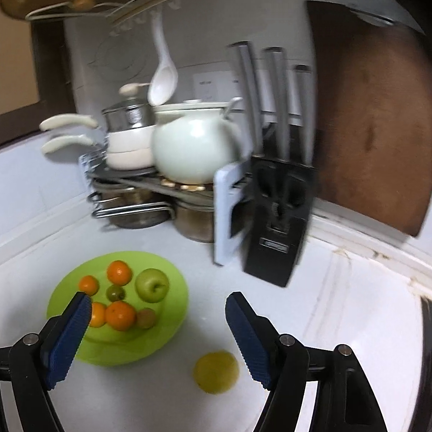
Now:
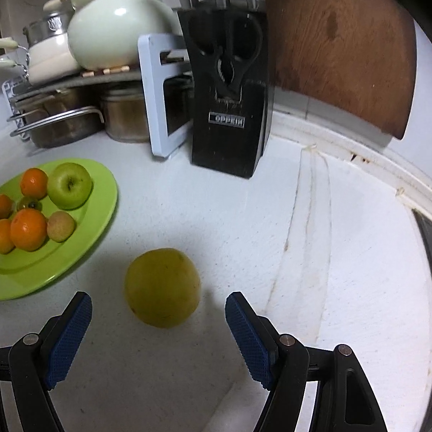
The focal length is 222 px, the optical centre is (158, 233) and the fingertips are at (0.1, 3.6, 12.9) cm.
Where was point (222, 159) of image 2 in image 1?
[266, 272]
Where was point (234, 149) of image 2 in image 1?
[276, 266]
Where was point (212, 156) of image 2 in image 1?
[259, 269]
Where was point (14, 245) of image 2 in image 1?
[105, 323]
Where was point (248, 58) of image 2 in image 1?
[297, 206]
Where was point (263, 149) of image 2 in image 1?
[299, 257]
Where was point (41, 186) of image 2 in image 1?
[126, 278]
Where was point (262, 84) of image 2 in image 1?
[303, 219]
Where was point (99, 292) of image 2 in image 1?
[172, 367]
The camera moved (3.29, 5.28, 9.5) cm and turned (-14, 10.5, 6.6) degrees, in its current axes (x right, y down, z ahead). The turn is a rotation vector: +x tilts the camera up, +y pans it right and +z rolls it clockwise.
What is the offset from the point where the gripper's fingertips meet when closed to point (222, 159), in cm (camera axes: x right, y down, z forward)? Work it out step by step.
In image 1: (266, 272)
Lens distortion: too large to triangulate
Depth ~ 25.1 cm
Right of the camera ~ 7.7 cm
Down from the camera ~ -9.0 cm
From the fingertips = (right, down, depth) - fingertips = (7.7, -9.0, 25.1) - (0.1, 3.6, 12.9) = (7.6, -12.6, 12.2) cm
Between the fingers? no
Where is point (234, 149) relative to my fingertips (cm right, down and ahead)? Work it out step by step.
In image 1: (276, 266)
Lens distortion: too large to triangulate
Depth ~ 23.4 cm
Right of the camera ~ 8.7 cm
Down from the camera ~ -9.7 cm
From the fingertips = (right, down, depth) - fingertips = (8.7, -9.7, 23.4) - (0.1, 3.6, 12.9) = (8.6, -13.3, 10.5) cm
Between the fingers? no
